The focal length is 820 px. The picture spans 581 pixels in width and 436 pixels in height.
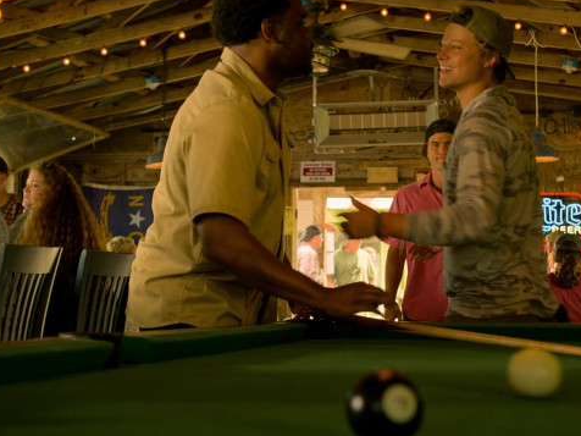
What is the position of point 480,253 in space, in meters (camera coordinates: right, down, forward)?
(0.57, 0.11, 2.46)

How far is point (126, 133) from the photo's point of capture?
1239 centimetres

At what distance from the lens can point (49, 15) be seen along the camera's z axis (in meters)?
7.03

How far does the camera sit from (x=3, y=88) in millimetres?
9190

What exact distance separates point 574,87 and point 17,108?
6.89 m

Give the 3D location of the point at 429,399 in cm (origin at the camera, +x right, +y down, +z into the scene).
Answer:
(22, 29, 131)

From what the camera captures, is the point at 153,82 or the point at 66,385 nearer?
the point at 66,385

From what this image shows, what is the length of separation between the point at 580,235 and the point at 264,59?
8.85 metres

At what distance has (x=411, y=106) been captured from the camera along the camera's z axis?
9268mm

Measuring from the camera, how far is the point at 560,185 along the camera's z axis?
417 inches

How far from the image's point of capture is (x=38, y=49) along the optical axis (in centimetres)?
822

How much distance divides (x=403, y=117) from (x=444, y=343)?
273 inches

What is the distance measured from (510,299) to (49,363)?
4.84 feet

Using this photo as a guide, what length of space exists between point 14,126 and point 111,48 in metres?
1.92

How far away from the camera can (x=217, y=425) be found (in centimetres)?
109

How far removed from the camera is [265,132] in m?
2.35

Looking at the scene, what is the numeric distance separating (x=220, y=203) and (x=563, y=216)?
9.23 meters

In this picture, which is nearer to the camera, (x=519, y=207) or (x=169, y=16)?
(x=519, y=207)

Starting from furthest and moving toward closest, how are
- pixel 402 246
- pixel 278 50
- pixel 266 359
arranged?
1. pixel 402 246
2. pixel 278 50
3. pixel 266 359

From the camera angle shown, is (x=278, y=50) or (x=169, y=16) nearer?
(x=278, y=50)

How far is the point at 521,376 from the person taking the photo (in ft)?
4.38

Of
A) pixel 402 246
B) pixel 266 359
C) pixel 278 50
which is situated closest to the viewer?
pixel 266 359

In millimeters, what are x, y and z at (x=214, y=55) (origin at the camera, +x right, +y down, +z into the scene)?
(-960, -2051, 10405)
